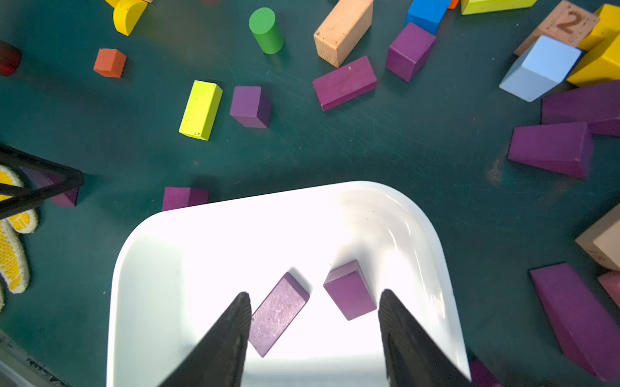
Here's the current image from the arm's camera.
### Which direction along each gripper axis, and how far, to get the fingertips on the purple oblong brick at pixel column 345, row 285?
2.7 cm right; 5.6 cm down; 5.8 cm forward

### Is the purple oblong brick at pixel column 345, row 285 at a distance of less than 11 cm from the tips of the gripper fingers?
yes

